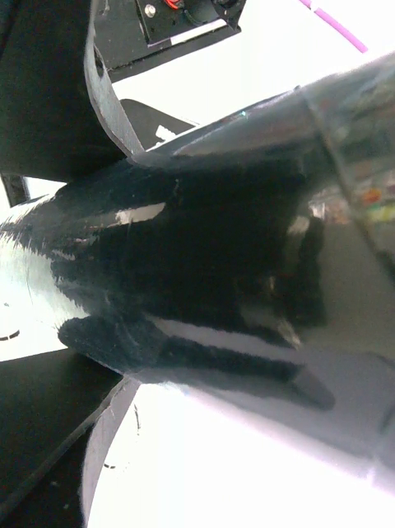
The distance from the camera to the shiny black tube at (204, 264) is 55 mm.
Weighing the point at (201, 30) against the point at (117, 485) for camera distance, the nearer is the point at (201, 30).
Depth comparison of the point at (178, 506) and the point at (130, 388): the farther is the point at (178, 506).
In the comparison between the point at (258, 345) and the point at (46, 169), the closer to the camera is the point at (258, 345).
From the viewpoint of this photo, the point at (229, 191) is 53 mm away.
